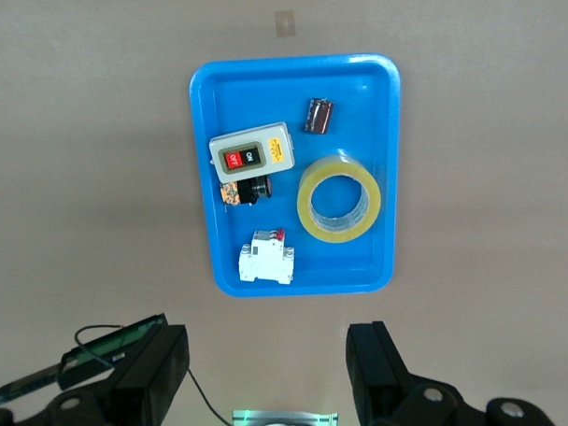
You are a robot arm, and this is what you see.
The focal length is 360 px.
For the blue tray at [238, 94] to line up with the gripper, a person would need to move it in this view to the right.
The vertical direction in the image that takes the gripper away from the blue tray at [238, 94] is down.
Relative to the white breaker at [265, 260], the gripper is on the right.
